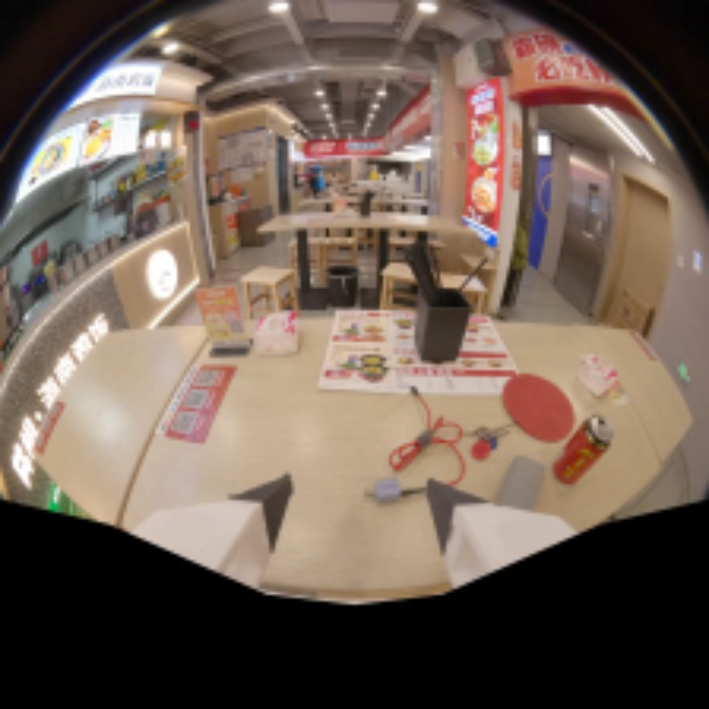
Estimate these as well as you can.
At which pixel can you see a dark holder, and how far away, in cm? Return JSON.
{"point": [444, 324], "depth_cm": 49}
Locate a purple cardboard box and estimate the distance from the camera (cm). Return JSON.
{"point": null, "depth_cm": null}
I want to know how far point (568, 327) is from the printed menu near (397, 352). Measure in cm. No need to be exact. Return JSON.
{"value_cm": 60}
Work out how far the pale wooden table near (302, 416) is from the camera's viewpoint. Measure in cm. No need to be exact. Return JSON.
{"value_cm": 45}
